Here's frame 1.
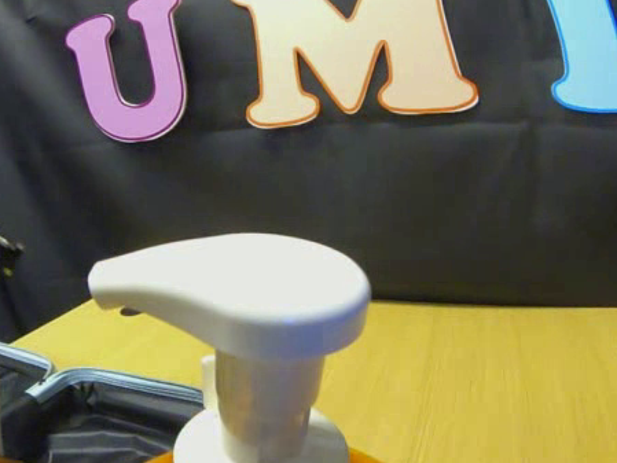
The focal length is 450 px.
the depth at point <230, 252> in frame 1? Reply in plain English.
Roughly 0.090 metres.
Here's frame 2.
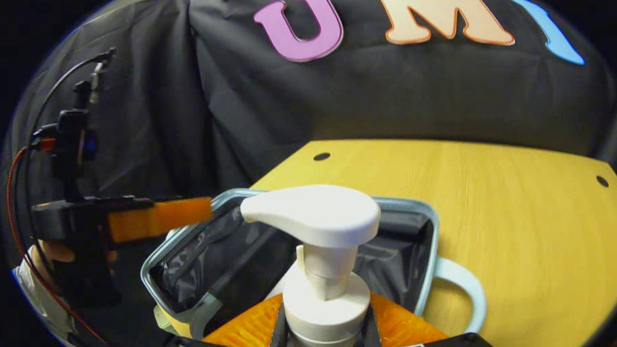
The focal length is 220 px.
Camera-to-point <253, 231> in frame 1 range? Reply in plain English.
Estimated at 0.791 metres.
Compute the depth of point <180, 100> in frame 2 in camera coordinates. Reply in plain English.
Maybe 0.731 metres.
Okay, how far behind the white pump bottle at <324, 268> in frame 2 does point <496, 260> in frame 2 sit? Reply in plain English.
That's about 0.122 metres.
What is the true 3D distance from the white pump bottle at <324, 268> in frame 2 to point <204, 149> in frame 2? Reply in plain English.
It comes to 0.911 metres.
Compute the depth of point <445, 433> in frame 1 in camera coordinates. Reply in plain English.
0.431 metres, roughly.
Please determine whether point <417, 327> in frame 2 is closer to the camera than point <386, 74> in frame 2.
Yes.
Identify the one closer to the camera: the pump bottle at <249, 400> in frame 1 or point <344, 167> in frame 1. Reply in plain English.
That would be the pump bottle at <249, 400> in frame 1.
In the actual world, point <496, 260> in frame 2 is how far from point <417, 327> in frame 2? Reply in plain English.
I'd say 0.263 metres.
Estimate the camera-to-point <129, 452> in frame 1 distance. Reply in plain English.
Somewhere near 0.406 metres.
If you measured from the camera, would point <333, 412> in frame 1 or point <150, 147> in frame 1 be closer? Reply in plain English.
Point <333, 412> in frame 1 is in front.
